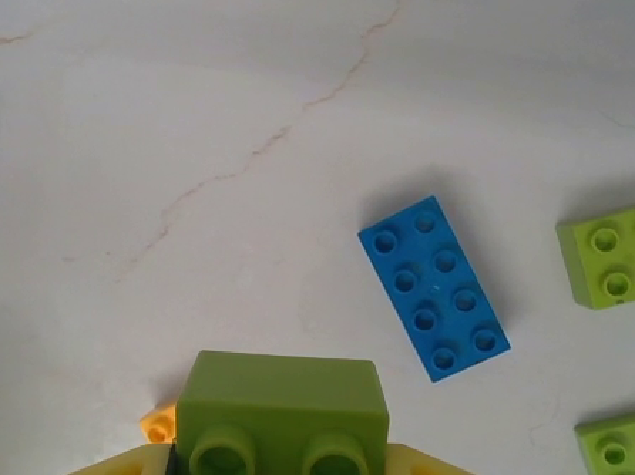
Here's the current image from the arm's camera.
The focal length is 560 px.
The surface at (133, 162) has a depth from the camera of 24.0cm.
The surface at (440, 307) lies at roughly 21.1cm from the camera.
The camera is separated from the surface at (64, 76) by 24.2cm.
